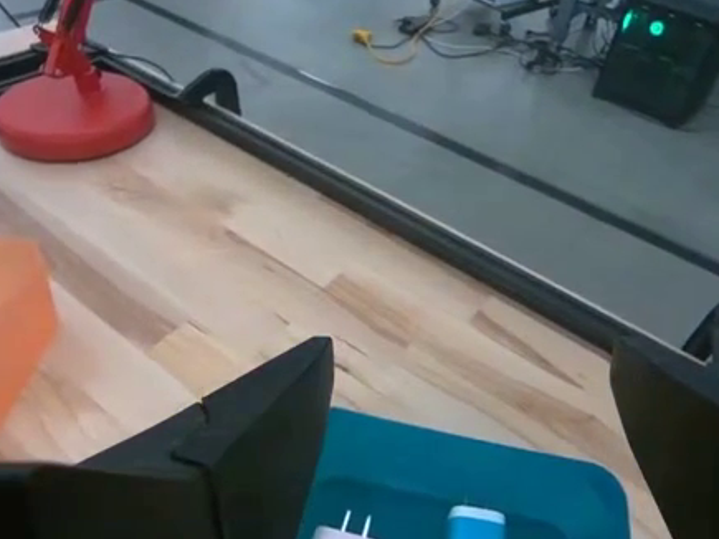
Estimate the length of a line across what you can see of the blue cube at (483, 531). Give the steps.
Physical size ~ 3.3 cm
Opposite edges: (447, 531), (504, 531)
Size in pixels = 504 - 447 = 57 px
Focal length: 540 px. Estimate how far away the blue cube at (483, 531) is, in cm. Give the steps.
Distance = focal length * physical size / size in pixels = 540 * 3.3 / 57 = 31.3 cm
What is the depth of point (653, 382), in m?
0.091
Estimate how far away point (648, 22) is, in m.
2.422
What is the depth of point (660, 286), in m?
1.773
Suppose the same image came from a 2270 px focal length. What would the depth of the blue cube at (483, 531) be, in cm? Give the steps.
Distance = focal length * physical size / size in pixels = 2270 * 3.3 / 57 = 131.4 cm
